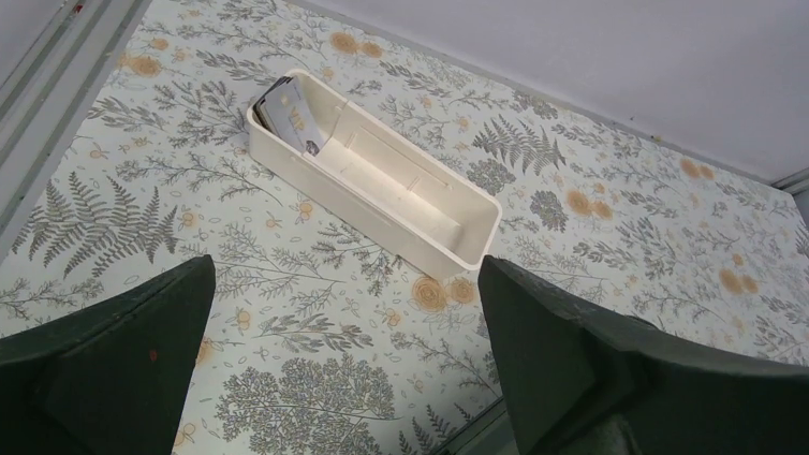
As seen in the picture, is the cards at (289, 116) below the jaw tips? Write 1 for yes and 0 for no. 0
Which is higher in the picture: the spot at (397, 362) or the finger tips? the finger tips
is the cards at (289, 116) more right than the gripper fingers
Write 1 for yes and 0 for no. 0
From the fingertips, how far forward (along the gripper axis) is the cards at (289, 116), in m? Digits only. 0.297
